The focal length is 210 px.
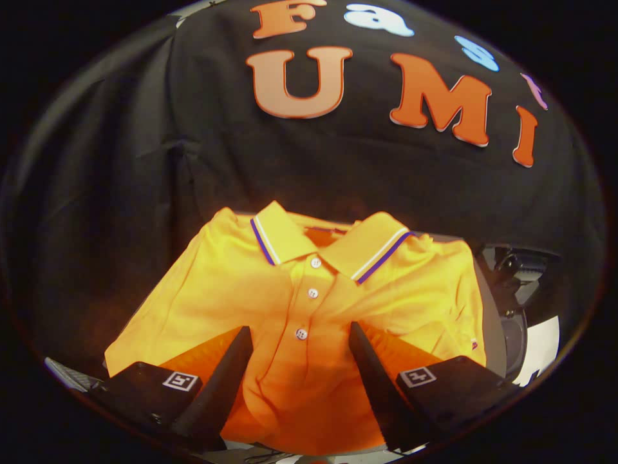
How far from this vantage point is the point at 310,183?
78.1 cm

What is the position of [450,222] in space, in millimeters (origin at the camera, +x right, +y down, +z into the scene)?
(605, -55, 754)

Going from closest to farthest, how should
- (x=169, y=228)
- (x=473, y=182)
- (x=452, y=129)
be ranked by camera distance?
(x=452, y=129), (x=473, y=182), (x=169, y=228)

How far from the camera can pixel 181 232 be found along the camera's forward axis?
2.666 ft

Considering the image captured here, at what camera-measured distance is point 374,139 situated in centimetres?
62.6

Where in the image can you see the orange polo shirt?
(302, 303)

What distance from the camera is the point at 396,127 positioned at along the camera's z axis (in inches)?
22.87

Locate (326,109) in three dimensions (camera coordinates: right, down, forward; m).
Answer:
(0.063, -0.470, 0.591)

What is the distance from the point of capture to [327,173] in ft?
2.432

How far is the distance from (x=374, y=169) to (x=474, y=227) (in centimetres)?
57.1

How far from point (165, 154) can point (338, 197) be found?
720 mm

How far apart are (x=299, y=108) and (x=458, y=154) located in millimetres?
590

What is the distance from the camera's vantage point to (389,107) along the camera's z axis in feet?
1.774

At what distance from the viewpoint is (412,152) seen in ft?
2.038

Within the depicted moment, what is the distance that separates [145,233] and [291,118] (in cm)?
73.7

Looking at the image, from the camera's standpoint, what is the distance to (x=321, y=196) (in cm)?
80.9

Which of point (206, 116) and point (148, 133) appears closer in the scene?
point (148, 133)

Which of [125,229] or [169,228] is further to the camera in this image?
[169,228]
